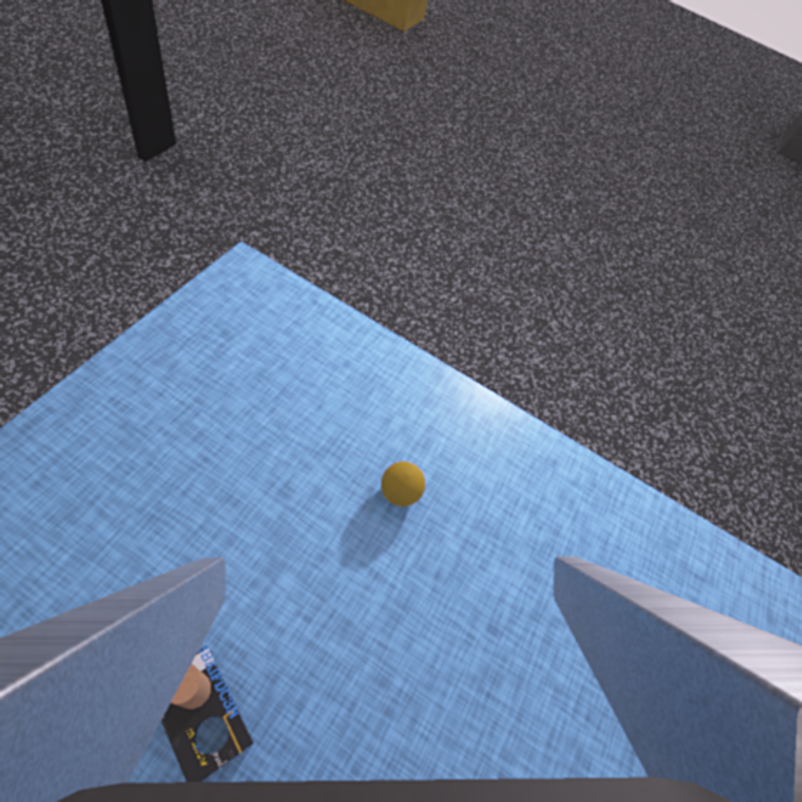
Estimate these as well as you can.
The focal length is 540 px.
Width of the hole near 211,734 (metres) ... 0.023
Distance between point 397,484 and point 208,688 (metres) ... 0.204
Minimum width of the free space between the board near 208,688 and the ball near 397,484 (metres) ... 0.180
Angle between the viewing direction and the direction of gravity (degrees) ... 34
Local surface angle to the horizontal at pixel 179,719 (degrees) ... 0
